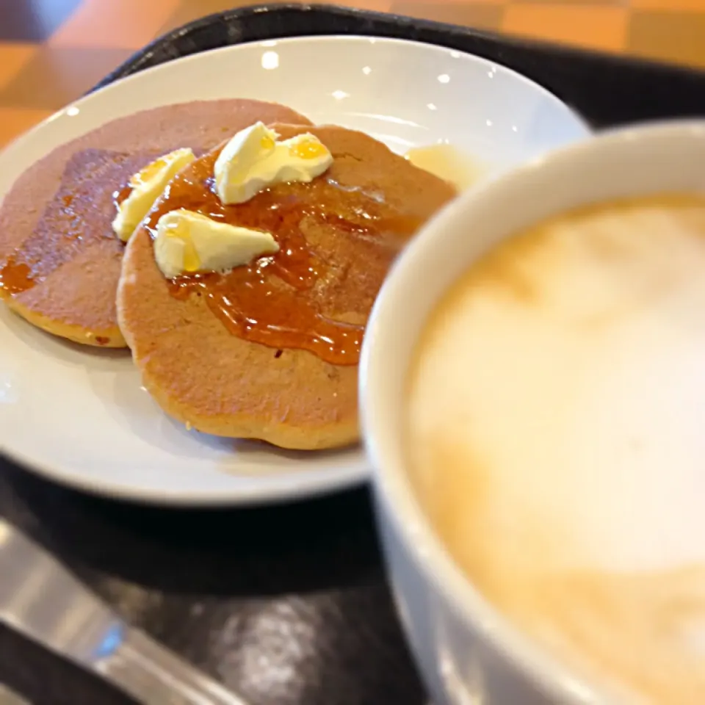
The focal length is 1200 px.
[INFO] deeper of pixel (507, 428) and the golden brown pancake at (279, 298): golden brown pancake at (279, 298)
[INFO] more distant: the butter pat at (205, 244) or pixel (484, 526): butter pat at (205, 244)
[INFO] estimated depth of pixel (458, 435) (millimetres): 225
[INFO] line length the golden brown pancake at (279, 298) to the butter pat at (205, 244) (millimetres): 27
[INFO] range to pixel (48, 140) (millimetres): 429
